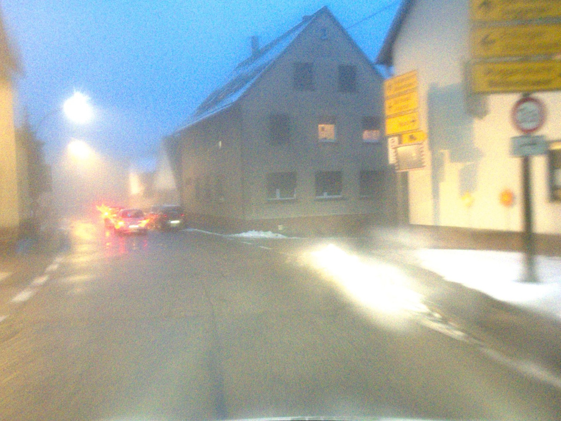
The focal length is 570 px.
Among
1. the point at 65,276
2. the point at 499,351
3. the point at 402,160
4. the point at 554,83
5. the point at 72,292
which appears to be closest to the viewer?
the point at 499,351

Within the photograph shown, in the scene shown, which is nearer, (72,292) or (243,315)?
(243,315)

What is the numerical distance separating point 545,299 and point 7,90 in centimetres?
1913

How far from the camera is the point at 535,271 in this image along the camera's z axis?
1010cm

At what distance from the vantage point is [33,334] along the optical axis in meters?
7.11

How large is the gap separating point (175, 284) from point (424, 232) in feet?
27.3

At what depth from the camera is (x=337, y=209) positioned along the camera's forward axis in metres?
32.0

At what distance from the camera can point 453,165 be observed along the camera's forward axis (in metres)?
15.7

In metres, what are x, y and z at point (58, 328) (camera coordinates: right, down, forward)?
(-2.91, 1.47, 7.56)

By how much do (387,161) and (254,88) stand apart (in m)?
15.2

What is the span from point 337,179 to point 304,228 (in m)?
3.37

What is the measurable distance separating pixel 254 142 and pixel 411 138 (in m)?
15.7

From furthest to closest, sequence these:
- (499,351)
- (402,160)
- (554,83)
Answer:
(402,160)
(554,83)
(499,351)

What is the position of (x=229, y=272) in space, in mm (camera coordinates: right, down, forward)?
(-1242, 1420, 13792)

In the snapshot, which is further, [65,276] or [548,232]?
[65,276]

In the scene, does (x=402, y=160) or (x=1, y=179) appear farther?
(x=1, y=179)

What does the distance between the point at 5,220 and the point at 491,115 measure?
54.7 ft

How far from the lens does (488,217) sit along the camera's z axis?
48.0 ft

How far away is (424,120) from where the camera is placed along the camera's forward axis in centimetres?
1670

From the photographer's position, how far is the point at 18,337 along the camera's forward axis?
7.02 meters

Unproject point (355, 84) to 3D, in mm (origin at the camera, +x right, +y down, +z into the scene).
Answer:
(4267, -6855, 32061)

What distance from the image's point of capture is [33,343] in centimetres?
658

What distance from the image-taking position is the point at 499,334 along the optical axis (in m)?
6.66
